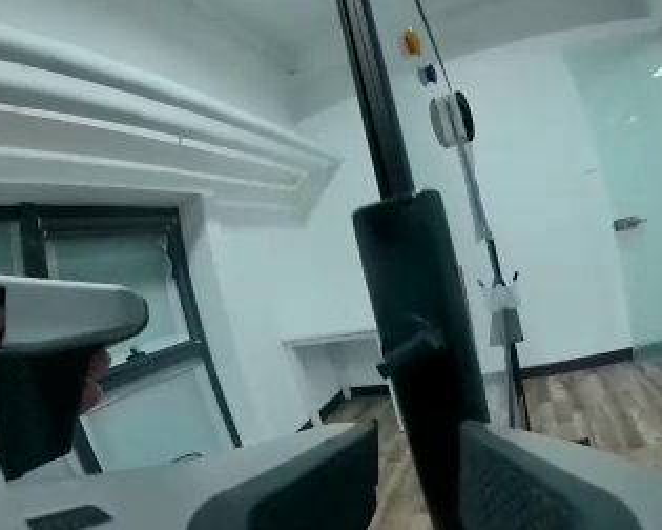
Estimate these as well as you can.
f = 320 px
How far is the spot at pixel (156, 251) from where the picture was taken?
About 2078 millimeters.
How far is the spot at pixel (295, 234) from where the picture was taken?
About 2823 millimeters.
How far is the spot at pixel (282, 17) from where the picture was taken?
About 2441 millimeters.
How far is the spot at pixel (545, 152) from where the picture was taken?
About 1793 millimeters.
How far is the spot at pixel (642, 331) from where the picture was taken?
About 1514 millimeters.
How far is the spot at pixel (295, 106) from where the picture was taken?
About 2955 millimeters.
